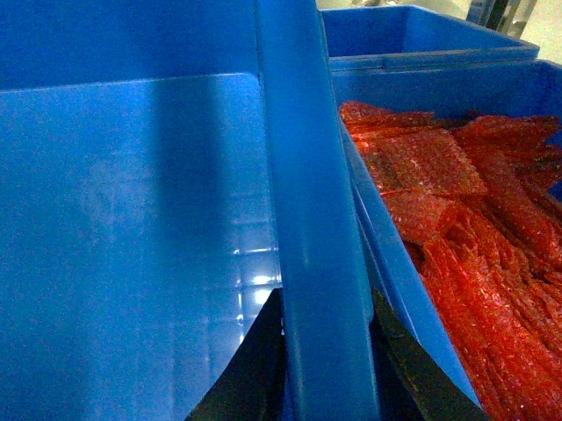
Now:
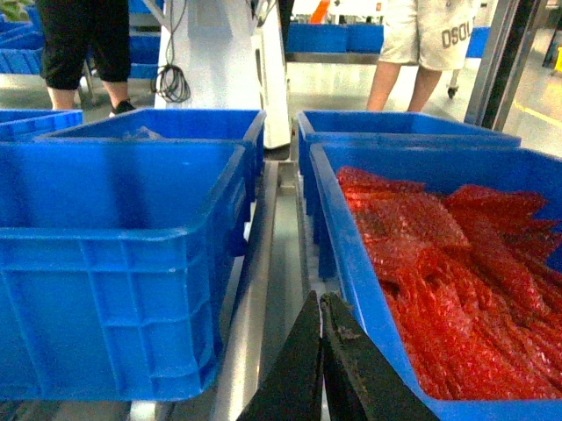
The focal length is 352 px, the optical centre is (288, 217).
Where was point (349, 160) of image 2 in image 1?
[350, 90]
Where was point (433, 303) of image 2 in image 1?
[464, 280]
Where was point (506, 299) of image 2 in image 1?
[523, 249]
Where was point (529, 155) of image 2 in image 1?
[546, 69]
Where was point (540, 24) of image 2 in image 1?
out of view
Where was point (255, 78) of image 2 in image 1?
out of view
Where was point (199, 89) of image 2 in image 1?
out of view
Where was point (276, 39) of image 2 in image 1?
out of view
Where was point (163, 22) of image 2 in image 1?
out of view
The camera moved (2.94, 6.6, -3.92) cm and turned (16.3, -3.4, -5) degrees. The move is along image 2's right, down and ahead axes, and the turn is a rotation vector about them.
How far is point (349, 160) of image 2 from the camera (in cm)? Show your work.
In image 1: (350, 90)
Lens distortion: small
With the camera's turn undone = (350, 90) rotated by (-16.3, 3.4, 5) degrees = (374, 201)
Disparity in y = 201 - 160 = 41 px
Pixels from centre = 201 - 217 = -16 px
Depth = (focal length * move down - pixels from centre * move ahead) / disparity = (352 * 6.6 - (-16) * (-3.92)) / 41 = (2323.2 - 62.72) / 41 = 2260.48 / 41 = 55.1 cm
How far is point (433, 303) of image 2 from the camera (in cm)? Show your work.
In image 1: (464, 280)
Lens distortion: small
With the camera's turn undone = (464, 280) rotated by (-16.3, 3.4, 5) degrees = (500, 416)
Disparity in y = 416 - 303 = 113 px
Pixels from centre = 416 - 217 = 199 px
Depth = (focal length * move down - pixels from centre * move ahead) / disparity = (352 * 6.6 - 199 * (-3.92)) / 113 = (2323.2 - (-780.08)) / 113 = 3103.28 / 113 = 27.5 cm
